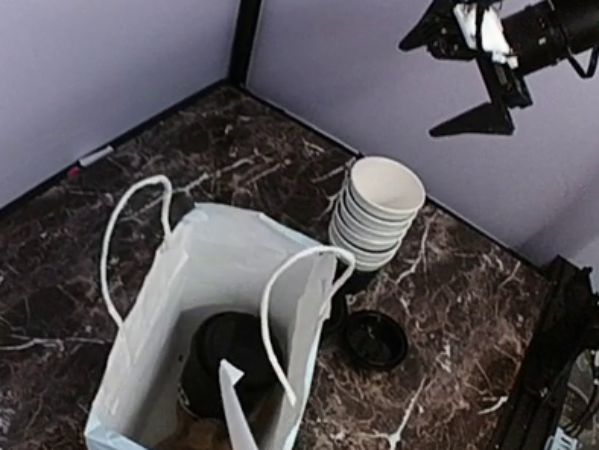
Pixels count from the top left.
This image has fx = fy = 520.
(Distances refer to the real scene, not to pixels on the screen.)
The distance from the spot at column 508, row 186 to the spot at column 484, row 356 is 32.4 cm.
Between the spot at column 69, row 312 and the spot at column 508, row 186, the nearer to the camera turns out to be the spot at column 69, row 312.
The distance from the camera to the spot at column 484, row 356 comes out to 69.1 cm.
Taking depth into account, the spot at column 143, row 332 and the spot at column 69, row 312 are 29.3 cm apart.
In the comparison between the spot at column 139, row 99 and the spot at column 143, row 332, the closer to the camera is the spot at column 143, row 332.
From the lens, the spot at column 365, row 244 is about 59.0 cm away.
